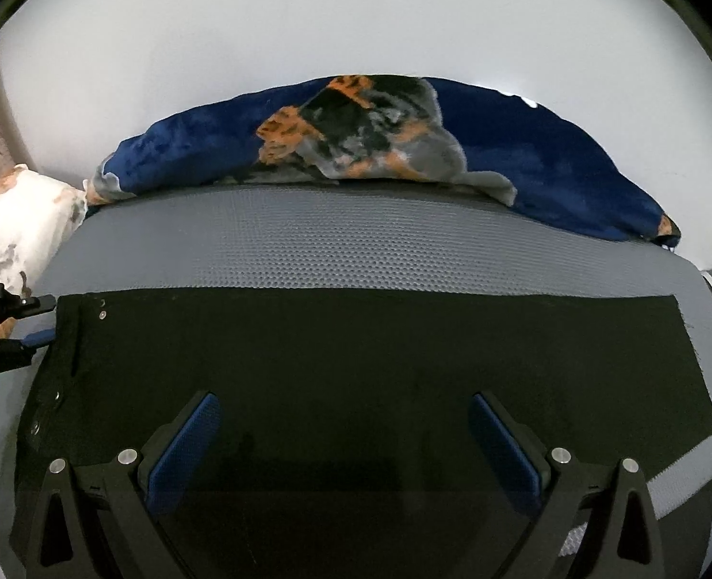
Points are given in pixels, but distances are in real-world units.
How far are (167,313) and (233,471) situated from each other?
0.15 metres

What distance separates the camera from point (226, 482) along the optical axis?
14.1cm

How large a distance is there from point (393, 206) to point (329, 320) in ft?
0.51

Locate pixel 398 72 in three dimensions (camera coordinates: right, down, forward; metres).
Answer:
(0.054, -0.265, 0.286)

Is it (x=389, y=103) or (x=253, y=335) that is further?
(x=389, y=103)

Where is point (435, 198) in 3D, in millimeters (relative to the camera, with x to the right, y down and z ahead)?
(89, -101, 311)

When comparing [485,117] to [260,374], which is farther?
[485,117]

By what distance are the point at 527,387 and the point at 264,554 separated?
0.19 meters

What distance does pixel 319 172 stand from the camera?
31.2 cm

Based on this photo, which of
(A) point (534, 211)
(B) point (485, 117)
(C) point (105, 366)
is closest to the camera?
(C) point (105, 366)

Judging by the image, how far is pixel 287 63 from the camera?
0.954 ft

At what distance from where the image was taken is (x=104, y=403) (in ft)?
0.54

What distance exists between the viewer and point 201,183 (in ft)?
1.14

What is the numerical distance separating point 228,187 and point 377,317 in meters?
0.27

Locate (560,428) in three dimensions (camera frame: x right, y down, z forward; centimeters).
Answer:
(14.5, 9.5, 15.4)

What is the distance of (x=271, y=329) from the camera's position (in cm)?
21.0

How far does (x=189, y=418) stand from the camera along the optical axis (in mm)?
83

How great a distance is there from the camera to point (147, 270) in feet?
0.86

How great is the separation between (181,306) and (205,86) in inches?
13.06

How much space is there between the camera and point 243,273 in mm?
251

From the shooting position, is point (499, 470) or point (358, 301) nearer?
point (499, 470)

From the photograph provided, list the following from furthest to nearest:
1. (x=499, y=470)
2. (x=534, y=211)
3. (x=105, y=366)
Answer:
(x=534, y=211)
(x=105, y=366)
(x=499, y=470)

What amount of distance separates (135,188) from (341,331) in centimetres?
39.1
